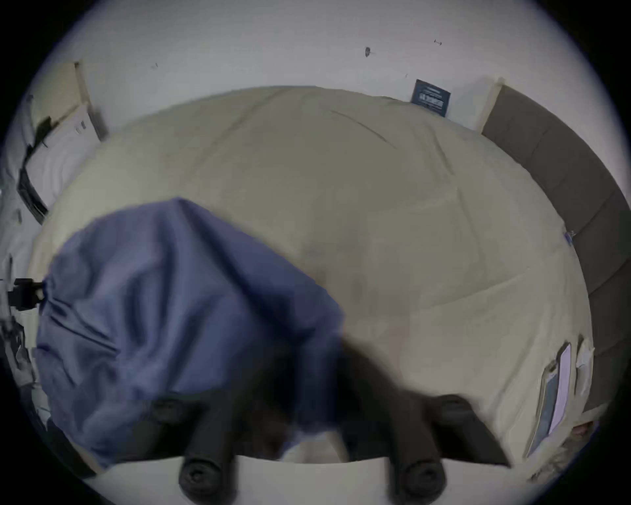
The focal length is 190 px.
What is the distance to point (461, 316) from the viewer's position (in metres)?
0.115

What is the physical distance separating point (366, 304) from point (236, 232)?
0.111 m

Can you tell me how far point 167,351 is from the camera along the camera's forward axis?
3.40 inches

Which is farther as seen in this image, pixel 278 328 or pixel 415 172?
pixel 415 172

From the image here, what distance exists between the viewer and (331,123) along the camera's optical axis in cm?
26.1

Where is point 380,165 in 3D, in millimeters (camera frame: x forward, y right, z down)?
(198, 77, -104)

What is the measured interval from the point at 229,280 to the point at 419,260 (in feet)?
0.478

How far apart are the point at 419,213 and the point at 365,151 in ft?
0.365

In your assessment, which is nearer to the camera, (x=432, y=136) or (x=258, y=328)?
(x=258, y=328)

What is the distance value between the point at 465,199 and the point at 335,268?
19.5cm

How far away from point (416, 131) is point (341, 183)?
250mm

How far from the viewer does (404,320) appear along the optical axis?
116mm

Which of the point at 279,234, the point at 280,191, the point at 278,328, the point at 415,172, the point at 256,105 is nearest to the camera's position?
the point at 278,328

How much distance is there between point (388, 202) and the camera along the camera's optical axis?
0.548 ft

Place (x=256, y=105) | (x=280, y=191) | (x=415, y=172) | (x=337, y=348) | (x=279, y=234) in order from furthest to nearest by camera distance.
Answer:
(x=256, y=105) > (x=415, y=172) > (x=280, y=191) > (x=279, y=234) > (x=337, y=348)

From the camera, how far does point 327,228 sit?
5.90 inches

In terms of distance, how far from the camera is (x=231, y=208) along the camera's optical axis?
6.24 inches

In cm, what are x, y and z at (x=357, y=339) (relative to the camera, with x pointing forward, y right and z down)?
(11.1, 2.7, 5.6)

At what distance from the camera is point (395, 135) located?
249 millimetres

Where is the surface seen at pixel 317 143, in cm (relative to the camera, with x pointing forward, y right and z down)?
(22.0, 0.3, -14.5)

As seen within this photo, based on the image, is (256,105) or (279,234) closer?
(279,234)

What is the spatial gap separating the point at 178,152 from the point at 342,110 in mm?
320

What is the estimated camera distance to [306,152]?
20.6 centimetres
